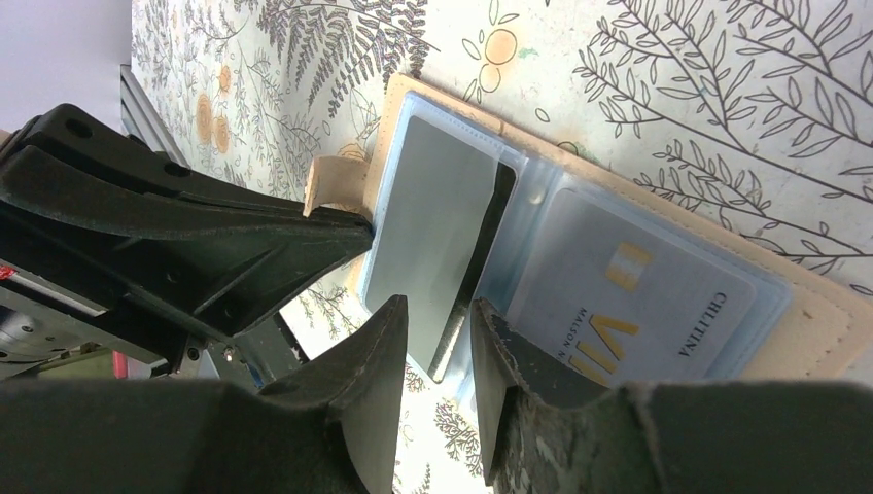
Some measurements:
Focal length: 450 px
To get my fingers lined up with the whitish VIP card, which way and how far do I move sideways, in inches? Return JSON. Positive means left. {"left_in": -2.0}
